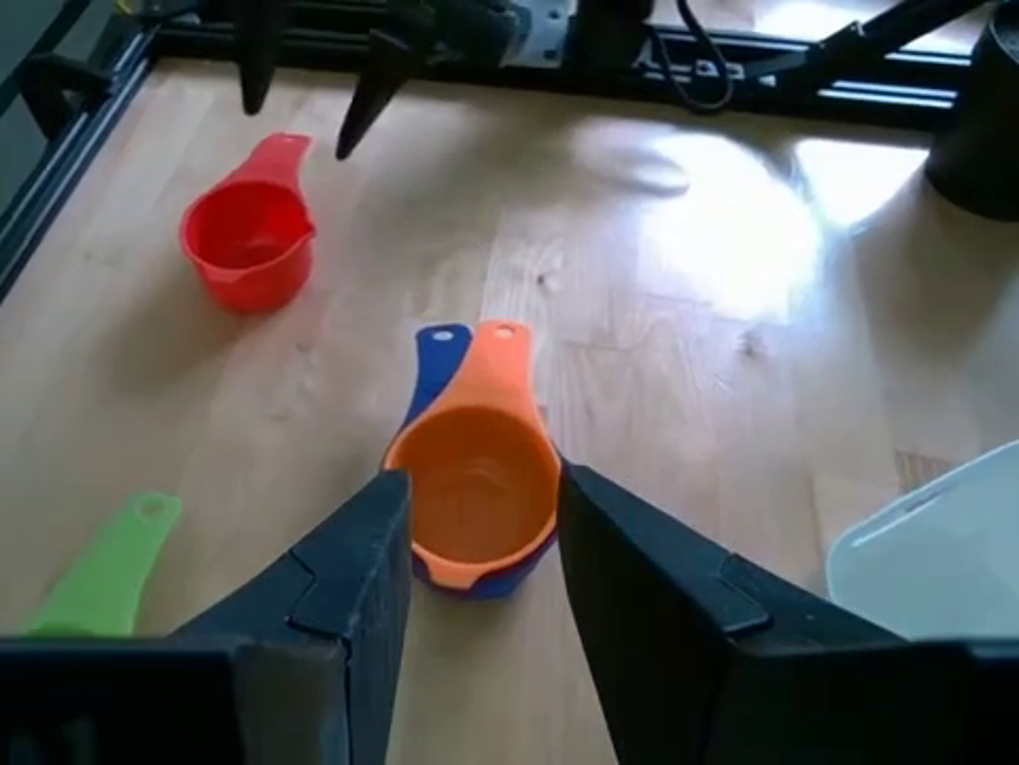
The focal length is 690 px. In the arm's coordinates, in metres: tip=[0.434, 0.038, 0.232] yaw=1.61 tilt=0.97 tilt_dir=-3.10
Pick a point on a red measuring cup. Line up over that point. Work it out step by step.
Red measuring cup: pixel (247, 230)
Spot straight below the gripper: (456, 742)
Gap right in the picture ≈ -0.125 m
Gap up in the picture ≈ 0.286 m
Picture right, in the arm's axes = (cos(yaw), sin(yaw)) = (cos(1.61), sin(1.61)) = (-0.039, 0.999)
Picture up, in the arm's axes = (-sin(yaw), cos(yaw)) = (-0.999, -0.039)
Move = gap right * picture right + gap up * picture up = -0.125 * (-0.039, 0.999) + 0.286 * (-0.999, -0.039) = (-0.281, -0.136) m
Goal = tip + move = (0.434, 0.038) + (-0.281, -0.136) = (0.153, -0.098) m
Length of the move = sqrt((-0.281)^2 + (-0.136)^2) = 0.312 m
Lined up to begin with (within 0.02 m)? 0.312 >= 0.02, so no
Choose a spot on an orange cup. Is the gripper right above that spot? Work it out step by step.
Orange cup: pixel (474, 453)
Spot straight below the gripper: (456, 742)
Gap right in the picture ≈ 0.009 m
Gap up in the picture ≈ 0.111 m
Picture right, in the arm's axes = (cos(yaw), sin(yaw)) = (cos(1.61), sin(1.61)) = (-0.039, 0.999)
Picture up, in the arm's axes = (-sin(yaw), cos(yaw)) = (-0.999, -0.039)
Move = gap right * picture right + gap up * picture up = 0.009 * (-0.039, 0.999) + 0.111 * (-0.999, -0.039) = (-0.111, 0.005) m
Goal = tip + move = (0.434, 0.038) + (-0.111, 0.005) = (0.323, 0.043) m
Length of the move = sqrt((-0.111)^2 + 0.005^2) = 0.111 m
Lined up (within 0.02 m)? 0.111 >= 0.02, so no
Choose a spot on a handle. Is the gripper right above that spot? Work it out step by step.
Handle: pixel (92, 602)
Spot straight below the gripper: (456, 742)
Gap right in the picture ≈ -0.159 m
Gap up in the picture ≈ 0.050 m
Picture right, in the arm's axes = (cos(yaw), sin(yaw)) = (cos(1.61), sin(1.61)) = (-0.039, 0.999)
Picture up, in the arm's axes = (-sin(yaw), cos(yaw)) = (-0.999, -0.039)
Move = gap right * picture right + gap up * picture up = -0.159 * (-0.039, 0.999) + 0.050 * (-0.999, -0.039) = (-0.044, -0.161) m
Goal = tip + move = (0.434, 0.038) + (-0.044, -0.161) = (0.390, -0.123) m
Length of the move = sqrt((-0.044)^2 + (-0.161)^2) = 0.167 m
Lined up (within 0.02 m)? 0.167 >= 0.02, so no
